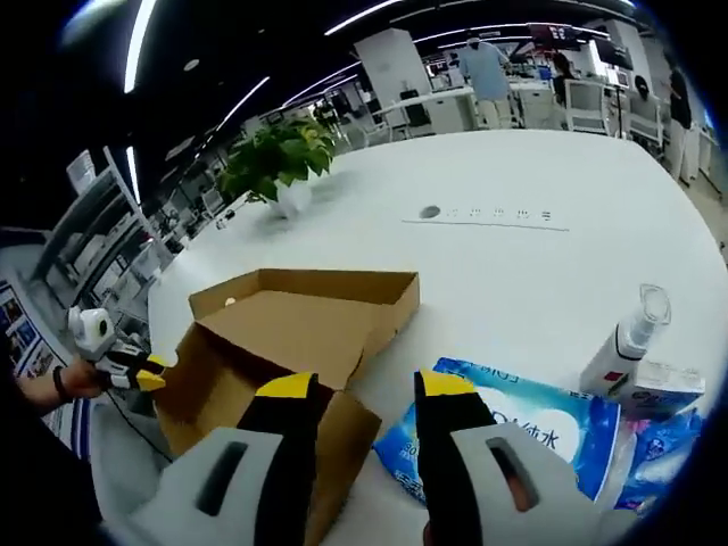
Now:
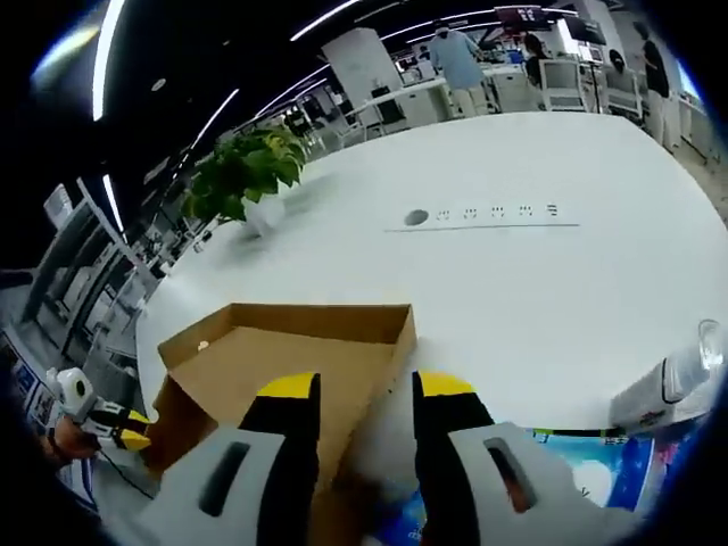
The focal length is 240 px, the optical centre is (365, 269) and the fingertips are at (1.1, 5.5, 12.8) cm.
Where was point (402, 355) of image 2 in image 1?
[405, 314]
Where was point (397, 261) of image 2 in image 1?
[410, 245]
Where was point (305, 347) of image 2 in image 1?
[327, 304]
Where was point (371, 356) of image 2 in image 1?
[376, 312]
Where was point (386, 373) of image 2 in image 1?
[388, 325]
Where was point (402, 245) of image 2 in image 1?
[415, 233]
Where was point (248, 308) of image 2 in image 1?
[275, 273]
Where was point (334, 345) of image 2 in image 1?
[346, 304]
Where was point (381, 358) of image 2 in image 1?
[385, 314]
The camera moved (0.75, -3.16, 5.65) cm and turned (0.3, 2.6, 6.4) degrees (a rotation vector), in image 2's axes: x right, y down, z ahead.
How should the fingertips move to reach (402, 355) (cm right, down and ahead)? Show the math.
Same point in image 1: (405, 314)
Lens distortion: too large to triangulate
Depth by eye ≈ 19.0 cm
Right of the camera ≈ 3.1 cm
Down from the camera ≈ 7.2 cm
Offset = (right, down, depth) - fingertips = (3.1, 7.2, 19.0) - (1.1, 5.5, 12.8) = (2.0, 1.7, 6.2) cm
Between the fingers? no
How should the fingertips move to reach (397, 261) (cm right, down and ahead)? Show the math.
Same point in image 1: (410, 245)
Lens distortion: small
Corrected for the turn = (410, 245) rotated by (-0.3, -2.6, -6.4) degrees = (396, 242)
Parallax in y = 242 - 261 = -19 px
Pixels from centre = 242 - 269 = -27 px
Depth = (focal length × move down - pixels from centre × move ahead) / parallax = (240 × (-3.16) - (-27) × 5.65) / (-19) = (-758.4 - (-152.55)) / (-19) = -605.85 / (-19) = 31.9 cm
Right of the camera = (x - centre x) × depth / focal length = (397 - 365) × 31.9 / 240 = 4.3 cm
Down from the camera = (y - centre y) × depth / focal length = (261 - 269) × 31.9 / 240 = -1.1 cm
Offset = (right, down, depth) - fingertips = (4.3, -1.1, 31.9) - (1.1, 5.5, 12.8) = (3.2, -6.6, 19.1) cm
Between the fingers? no
